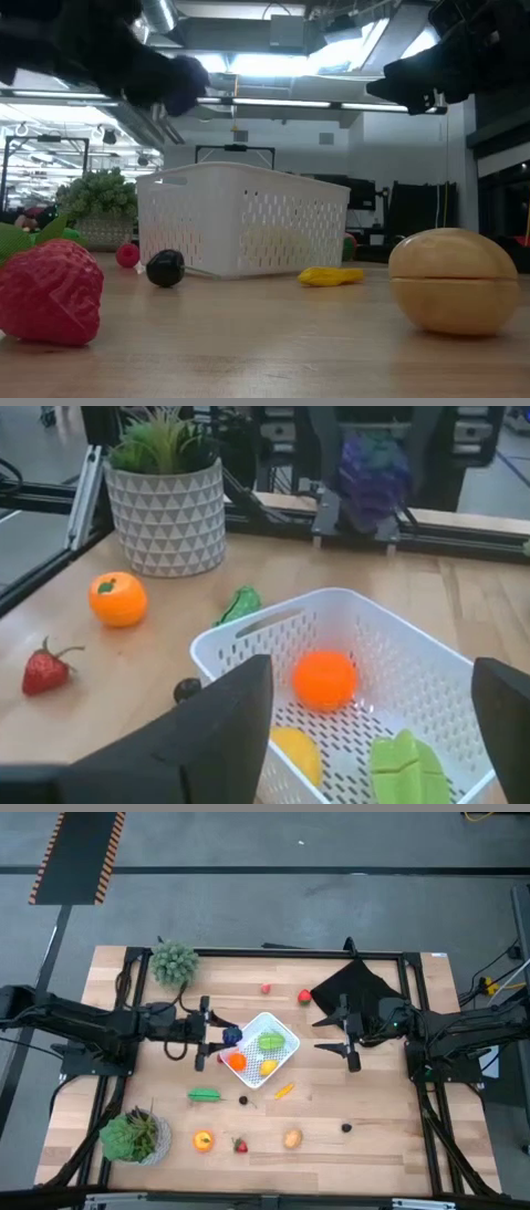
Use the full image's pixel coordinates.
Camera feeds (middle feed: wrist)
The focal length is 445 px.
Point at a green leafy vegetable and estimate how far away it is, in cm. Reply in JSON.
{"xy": [409, 776], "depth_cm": 27.9}
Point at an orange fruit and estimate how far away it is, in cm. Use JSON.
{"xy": [327, 681], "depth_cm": 35.8}
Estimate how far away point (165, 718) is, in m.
0.072
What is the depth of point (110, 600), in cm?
42.7
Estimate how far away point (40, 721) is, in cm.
34.3
